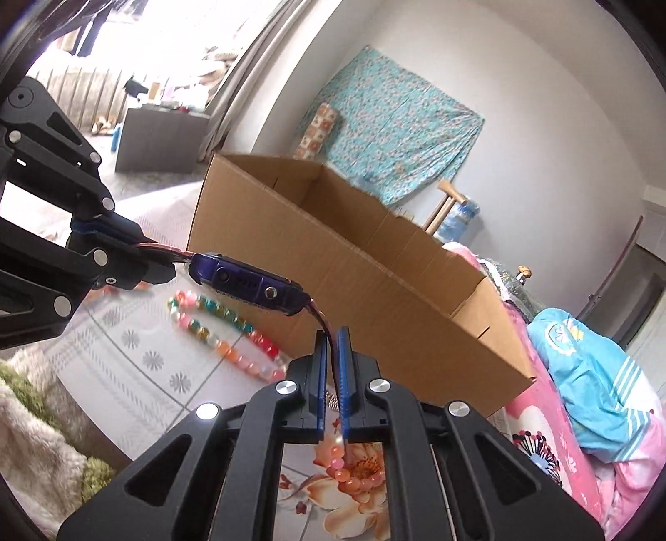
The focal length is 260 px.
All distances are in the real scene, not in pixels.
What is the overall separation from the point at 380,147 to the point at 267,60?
46.28 inches

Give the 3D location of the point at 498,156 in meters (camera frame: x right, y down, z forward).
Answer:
(1.425, -1.005, 1.652)

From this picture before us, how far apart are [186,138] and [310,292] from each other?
5.402 feet

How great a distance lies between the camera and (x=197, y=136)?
4.279ft

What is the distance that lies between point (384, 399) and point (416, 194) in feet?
7.26

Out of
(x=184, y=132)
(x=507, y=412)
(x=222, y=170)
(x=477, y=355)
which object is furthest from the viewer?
(x=184, y=132)

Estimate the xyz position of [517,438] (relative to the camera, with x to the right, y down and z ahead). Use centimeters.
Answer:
(24.1, 21.0, 20.9)

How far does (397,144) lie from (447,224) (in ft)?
2.58

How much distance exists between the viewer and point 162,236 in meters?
0.23

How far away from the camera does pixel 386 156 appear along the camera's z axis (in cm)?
196.0

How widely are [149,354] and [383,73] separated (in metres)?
2.40

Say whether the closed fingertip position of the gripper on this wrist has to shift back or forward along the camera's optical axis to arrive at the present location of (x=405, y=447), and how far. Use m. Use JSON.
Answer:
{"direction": "back", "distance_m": 0.080}

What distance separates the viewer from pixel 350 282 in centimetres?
15.9

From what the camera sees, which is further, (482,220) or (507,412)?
(482,220)

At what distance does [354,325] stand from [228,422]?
4.58 inches

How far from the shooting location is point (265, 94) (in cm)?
145.7

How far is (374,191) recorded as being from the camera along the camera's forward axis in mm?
2024

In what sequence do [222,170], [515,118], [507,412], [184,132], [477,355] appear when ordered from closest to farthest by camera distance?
1. [477,355]
2. [222,170]
3. [507,412]
4. [184,132]
5. [515,118]

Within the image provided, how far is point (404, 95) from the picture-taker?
1.69 meters

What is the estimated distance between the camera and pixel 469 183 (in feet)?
6.03

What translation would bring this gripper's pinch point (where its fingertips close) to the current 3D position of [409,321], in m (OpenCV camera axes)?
(0.049, -0.008, 0.024)

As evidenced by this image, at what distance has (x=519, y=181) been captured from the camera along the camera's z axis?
166.3 cm

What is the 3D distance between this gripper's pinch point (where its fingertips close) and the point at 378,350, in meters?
0.05

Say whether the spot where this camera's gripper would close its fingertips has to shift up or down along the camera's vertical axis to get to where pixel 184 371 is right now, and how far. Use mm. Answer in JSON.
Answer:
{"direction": "down", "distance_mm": 29}

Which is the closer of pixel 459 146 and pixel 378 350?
pixel 378 350

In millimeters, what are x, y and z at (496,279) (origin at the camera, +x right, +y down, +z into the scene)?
(564, 16, 736)
